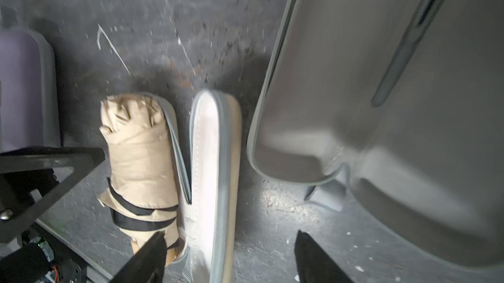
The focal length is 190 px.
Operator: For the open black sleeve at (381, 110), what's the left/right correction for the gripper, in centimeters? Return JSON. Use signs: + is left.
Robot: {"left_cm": -11.1}
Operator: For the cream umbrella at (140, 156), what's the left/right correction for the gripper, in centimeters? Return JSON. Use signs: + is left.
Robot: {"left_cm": 8.8}
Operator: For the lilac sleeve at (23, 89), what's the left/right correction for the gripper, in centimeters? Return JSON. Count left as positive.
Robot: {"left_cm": 26.9}
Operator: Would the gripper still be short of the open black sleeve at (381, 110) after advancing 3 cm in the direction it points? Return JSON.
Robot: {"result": true}
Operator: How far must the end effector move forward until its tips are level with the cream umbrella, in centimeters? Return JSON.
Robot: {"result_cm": 8.4}
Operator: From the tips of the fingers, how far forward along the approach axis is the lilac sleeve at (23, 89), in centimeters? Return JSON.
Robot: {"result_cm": 17.2}
